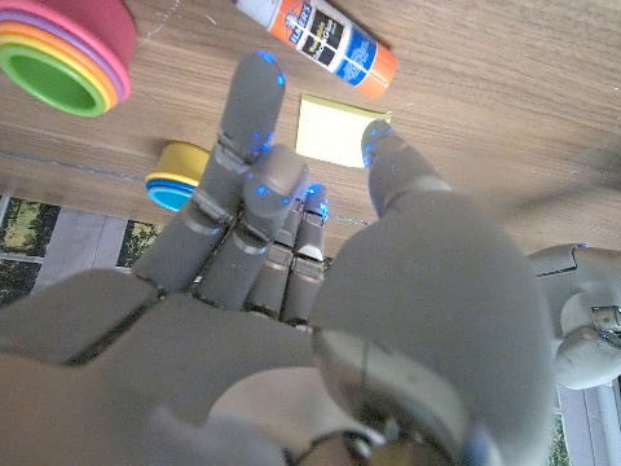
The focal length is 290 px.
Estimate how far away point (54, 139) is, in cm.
37.6
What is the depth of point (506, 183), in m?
0.304
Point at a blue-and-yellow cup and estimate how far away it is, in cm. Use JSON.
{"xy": [181, 175], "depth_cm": 31.4}
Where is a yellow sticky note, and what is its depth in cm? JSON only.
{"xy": [334, 130], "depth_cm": 26.4}
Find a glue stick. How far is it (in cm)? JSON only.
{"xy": [316, 43], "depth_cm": 16.4}
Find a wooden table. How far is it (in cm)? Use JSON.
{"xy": [568, 78], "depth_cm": 18.6}
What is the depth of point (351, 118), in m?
0.246
